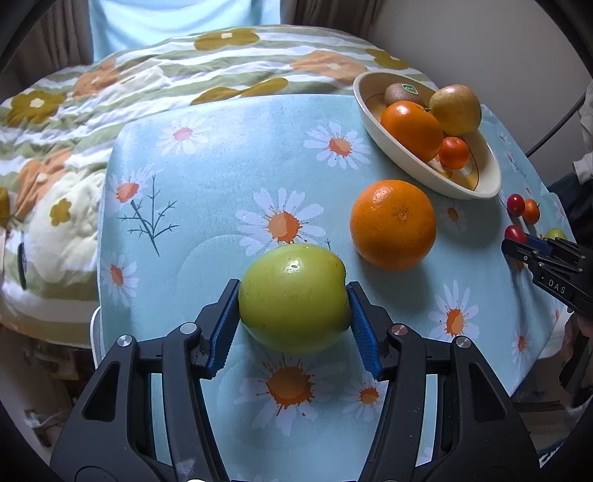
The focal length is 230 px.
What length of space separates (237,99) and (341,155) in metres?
0.126

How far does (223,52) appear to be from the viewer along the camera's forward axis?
59.8cm

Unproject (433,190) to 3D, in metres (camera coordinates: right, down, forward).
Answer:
(0.132, -0.034, 0.188)

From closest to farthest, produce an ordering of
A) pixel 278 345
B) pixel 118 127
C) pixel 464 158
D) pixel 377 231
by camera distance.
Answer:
pixel 278 345, pixel 377 231, pixel 464 158, pixel 118 127

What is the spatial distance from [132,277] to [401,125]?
225 millimetres

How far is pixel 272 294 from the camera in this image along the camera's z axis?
0.275 ft

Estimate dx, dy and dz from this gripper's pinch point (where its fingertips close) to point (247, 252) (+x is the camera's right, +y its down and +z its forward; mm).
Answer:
(-30, -19, 11)

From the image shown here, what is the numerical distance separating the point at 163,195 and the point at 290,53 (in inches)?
30.34

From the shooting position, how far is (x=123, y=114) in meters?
0.437

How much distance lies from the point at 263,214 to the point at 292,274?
75 mm

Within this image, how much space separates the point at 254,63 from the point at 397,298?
73.3cm

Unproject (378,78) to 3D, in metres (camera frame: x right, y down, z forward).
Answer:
(0.101, -0.180, 0.223)

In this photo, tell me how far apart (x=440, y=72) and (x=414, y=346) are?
1213 millimetres

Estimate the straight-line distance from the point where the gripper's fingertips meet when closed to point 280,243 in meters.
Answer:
0.030

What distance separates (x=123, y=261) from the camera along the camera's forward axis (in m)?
0.123

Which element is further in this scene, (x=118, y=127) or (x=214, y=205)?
(x=118, y=127)

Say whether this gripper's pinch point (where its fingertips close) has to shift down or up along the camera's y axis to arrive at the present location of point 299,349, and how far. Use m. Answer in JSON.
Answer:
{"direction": "down", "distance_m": 0.020}

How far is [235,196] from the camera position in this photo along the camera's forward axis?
0.158 metres

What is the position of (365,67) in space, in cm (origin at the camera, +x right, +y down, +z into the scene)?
(26.2, -58.9, 66.8)

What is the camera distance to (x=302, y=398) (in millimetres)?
105

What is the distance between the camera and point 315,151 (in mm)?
187

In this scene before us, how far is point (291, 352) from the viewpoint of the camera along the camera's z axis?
0.307 ft

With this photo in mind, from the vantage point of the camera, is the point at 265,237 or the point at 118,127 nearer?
the point at 265,237

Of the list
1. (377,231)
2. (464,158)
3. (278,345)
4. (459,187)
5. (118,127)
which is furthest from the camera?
(118,127)

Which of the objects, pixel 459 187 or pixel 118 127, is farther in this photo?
pixel 118 127

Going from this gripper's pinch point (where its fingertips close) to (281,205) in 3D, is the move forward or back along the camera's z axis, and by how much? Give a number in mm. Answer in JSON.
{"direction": "forward", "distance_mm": 29}

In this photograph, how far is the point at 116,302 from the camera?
99 mm
